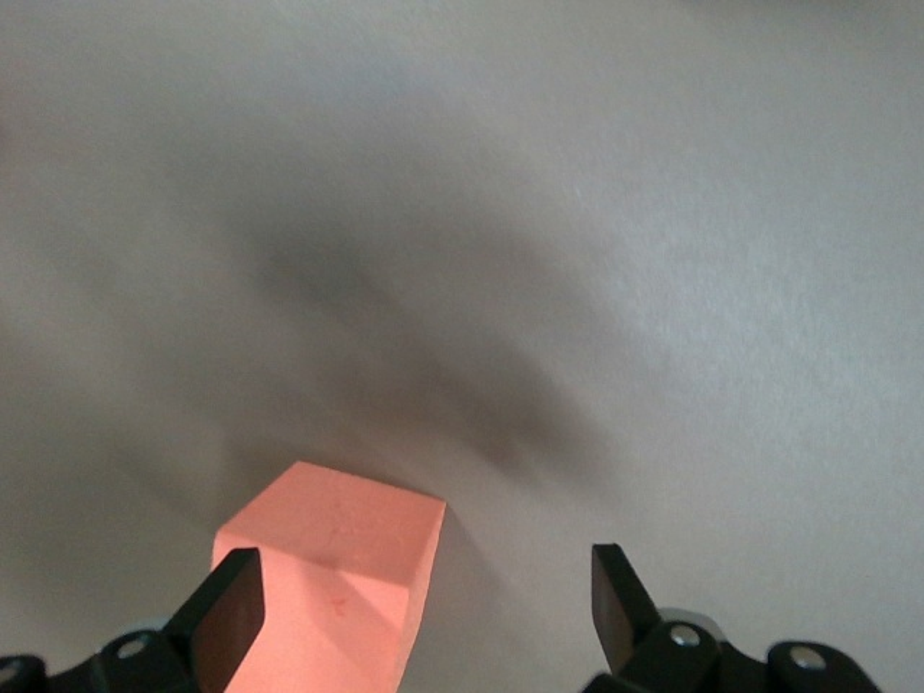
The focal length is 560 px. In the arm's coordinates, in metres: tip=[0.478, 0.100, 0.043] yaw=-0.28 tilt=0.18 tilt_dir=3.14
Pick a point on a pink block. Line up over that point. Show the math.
Pink block: at (344, 542)
Going straight down, the gripper lands at: (457, 484)
Gap right in the picture ≈ -0.029 m
Gap up in the picture ≈ -0.003 m
Picture right, in the arm's axes = (cos(yaw), sin(yaw)) = (cos(-0.28), sin(-0.28)) = (0.961, -0.276)
Picture up, in the arm's axes = (-sin(yaw), cos(yaw)) = (0.276, 0.961)
Move = gap right × picture right + gap up × picture up = -0.029 × (0.961, -0.276) + (-0.003) × (0.276, 0.961) = (-0.029, 0.005) m
Goal = tip + move = (0.478, 0.100) + (-0.029, 0.005) = (0.449, 0.105) m
Length of the move = √((-0.029)² + 0.005²) = 0.029 m
Lined up already (within 0.02 m)? 0.029 ≥ 0.02, so no
